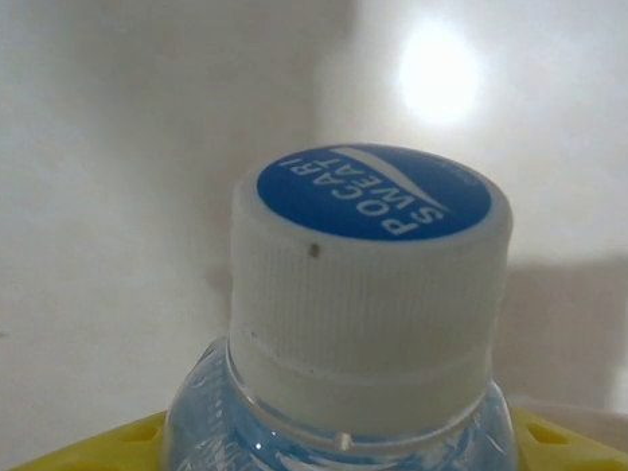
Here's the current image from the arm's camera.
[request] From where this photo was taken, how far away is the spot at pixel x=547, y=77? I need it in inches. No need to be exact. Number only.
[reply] 15
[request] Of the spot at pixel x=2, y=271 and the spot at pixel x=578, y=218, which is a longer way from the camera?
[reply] spot at pixel x=2, y=271
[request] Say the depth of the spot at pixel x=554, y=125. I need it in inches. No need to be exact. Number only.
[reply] 15
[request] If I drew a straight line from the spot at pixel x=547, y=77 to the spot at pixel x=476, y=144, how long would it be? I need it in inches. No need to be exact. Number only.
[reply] 3
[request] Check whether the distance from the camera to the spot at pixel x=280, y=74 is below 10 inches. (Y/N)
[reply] N
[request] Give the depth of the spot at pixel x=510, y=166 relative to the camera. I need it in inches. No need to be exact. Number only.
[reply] 16
